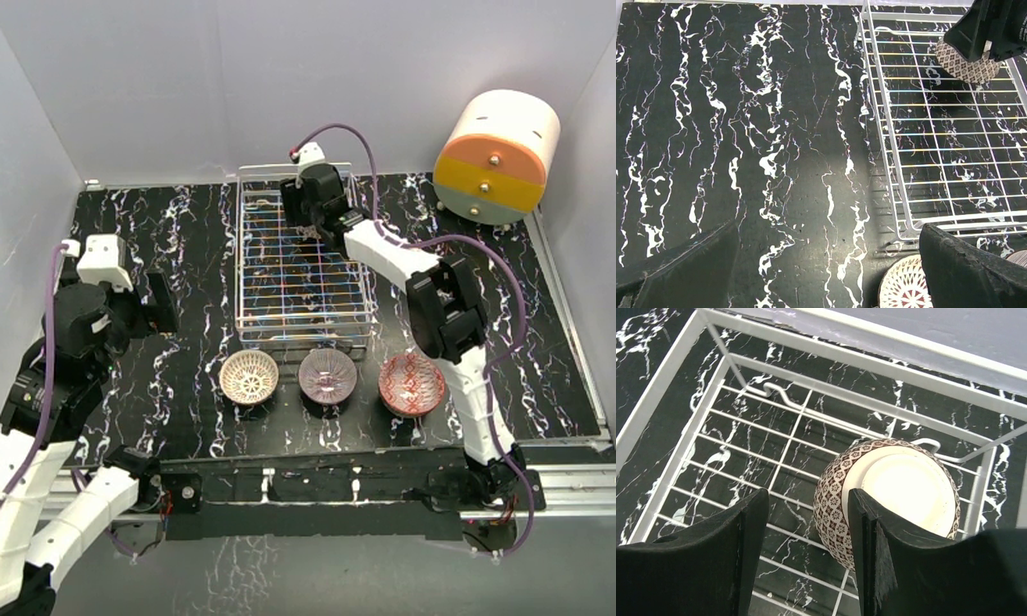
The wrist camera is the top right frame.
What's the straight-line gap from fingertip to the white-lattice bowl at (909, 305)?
About 30.7 centimeters.
